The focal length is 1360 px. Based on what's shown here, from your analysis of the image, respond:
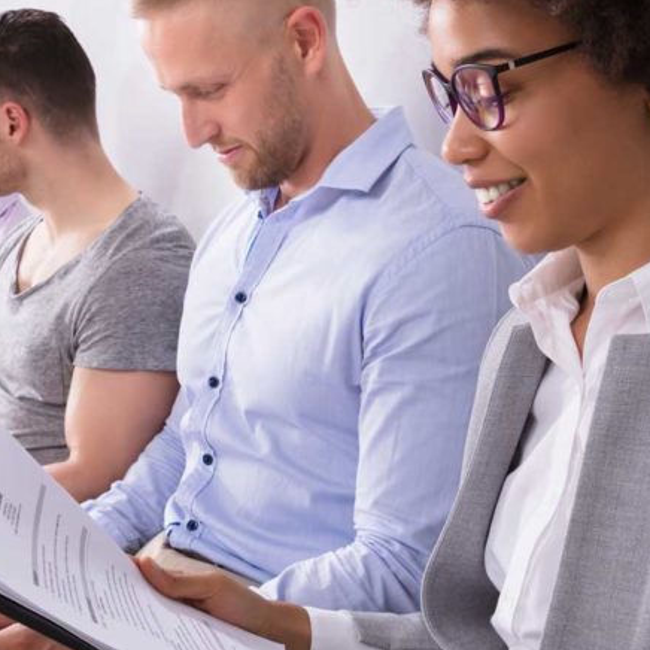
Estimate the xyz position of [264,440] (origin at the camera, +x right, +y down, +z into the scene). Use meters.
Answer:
(-0.07, 0.14, 1.60)

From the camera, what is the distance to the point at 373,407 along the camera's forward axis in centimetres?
147

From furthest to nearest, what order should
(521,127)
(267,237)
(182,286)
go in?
(182,286) > (267,237) > (521,127)

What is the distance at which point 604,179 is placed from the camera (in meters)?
1.06

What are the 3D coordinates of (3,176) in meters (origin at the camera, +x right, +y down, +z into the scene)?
(-0.54, -0.25, 2.25)

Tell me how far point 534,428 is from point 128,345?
0.93 meters

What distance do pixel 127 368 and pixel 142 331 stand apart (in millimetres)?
60

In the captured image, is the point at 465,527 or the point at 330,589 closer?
the point at 465,527

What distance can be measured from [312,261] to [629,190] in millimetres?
609

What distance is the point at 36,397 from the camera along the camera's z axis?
2079 millimetres

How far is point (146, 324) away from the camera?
6.57 feet

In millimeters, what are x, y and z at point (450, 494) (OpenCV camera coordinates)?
(132, 178, 1449)

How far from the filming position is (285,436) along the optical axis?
1.59 metres

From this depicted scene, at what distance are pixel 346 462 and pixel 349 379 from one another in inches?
3.9

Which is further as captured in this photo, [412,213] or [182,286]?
[182,286]

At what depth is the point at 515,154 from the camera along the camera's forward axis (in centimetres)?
107

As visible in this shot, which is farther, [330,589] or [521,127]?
[330,589]

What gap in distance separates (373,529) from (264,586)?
0.13m

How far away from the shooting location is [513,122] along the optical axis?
3.50 ft

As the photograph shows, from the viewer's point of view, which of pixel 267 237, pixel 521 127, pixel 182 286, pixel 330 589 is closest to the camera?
pixel 521 127

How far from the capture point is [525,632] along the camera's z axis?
1.10 metres

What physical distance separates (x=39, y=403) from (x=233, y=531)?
586 millimetres

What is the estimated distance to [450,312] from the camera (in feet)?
4.90
